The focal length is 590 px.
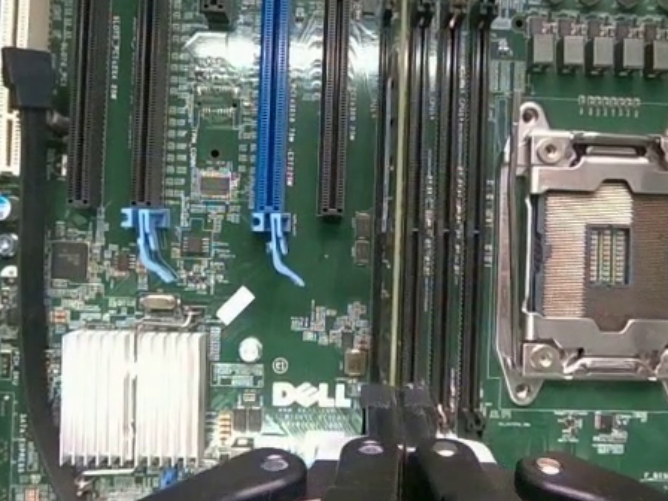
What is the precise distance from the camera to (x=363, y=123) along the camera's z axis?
198mm

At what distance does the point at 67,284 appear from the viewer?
200 mm

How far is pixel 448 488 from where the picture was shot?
94 mm

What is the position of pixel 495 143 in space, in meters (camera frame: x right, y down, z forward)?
(0.056, -0.037, 0.199)

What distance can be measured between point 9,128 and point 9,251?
41mm

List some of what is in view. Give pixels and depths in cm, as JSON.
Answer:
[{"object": "empty socket", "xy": [607, 251], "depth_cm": 19.9}, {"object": "silver heatsink", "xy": [134, 394], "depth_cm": 19.4}]

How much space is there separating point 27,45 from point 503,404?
19.6 cm

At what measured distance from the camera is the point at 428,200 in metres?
0.198

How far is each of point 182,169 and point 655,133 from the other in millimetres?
165

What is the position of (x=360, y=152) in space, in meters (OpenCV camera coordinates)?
(0.009, -0.033, 0.199)

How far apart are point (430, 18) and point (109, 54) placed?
0.109m

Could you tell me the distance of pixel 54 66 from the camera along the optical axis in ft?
0.644

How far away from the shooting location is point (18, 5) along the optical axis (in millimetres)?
182

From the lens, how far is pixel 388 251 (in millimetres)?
199

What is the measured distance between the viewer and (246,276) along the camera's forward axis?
200mm
